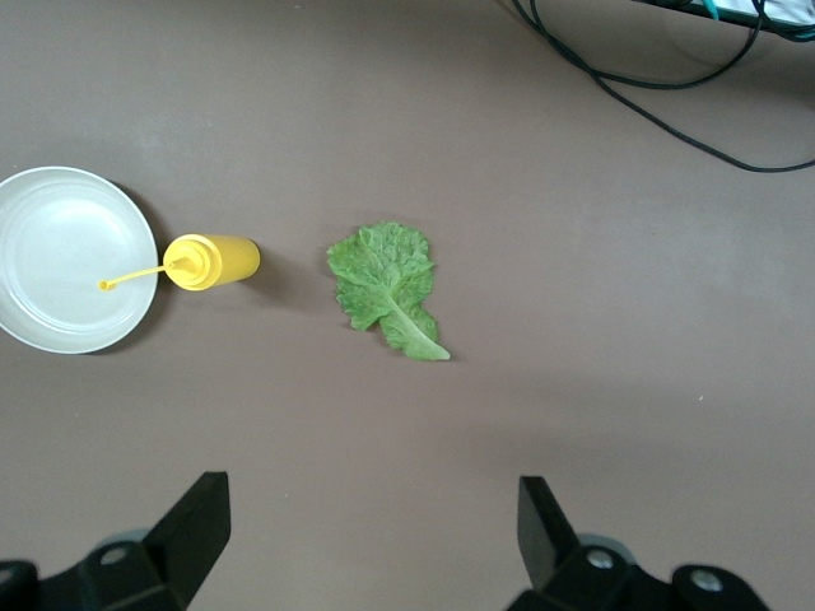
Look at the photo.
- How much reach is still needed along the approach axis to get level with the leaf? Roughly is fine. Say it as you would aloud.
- Thirty-nine centimetres
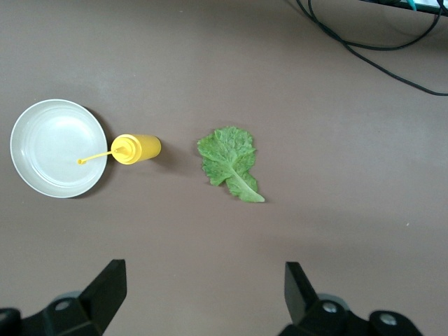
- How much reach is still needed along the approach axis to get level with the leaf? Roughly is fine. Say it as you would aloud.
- Thirty-nine centimetres
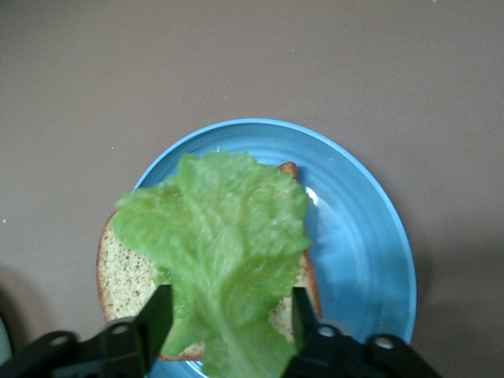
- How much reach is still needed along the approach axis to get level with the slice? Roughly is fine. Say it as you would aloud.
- Three centimetres
